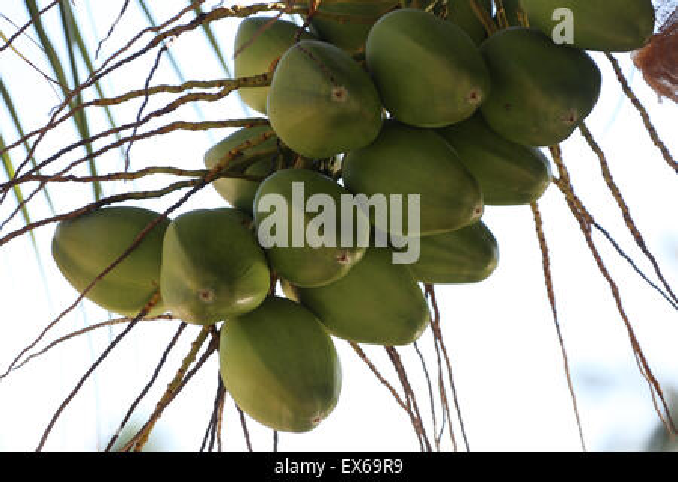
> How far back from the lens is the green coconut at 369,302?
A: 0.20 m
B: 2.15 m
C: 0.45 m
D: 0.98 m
B
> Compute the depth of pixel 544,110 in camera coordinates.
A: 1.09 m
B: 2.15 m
B
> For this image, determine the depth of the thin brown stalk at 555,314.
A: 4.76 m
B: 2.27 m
B
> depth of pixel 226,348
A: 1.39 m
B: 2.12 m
B
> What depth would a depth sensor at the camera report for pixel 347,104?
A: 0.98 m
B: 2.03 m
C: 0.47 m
B
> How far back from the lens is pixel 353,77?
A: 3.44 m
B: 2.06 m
B
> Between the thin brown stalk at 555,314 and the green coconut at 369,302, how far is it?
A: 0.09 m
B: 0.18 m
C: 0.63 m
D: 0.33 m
D
